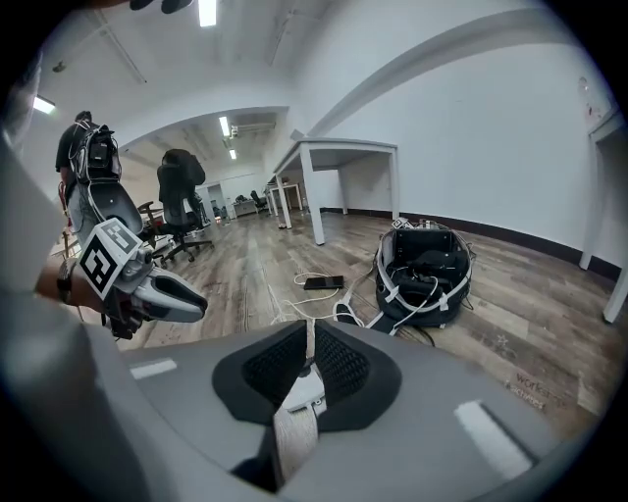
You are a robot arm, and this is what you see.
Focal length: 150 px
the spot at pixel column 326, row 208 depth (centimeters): 284
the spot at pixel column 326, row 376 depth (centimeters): 8
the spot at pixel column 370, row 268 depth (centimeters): 68
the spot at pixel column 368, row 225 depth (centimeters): 143
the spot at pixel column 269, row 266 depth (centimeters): 90
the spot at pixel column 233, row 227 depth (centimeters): 315
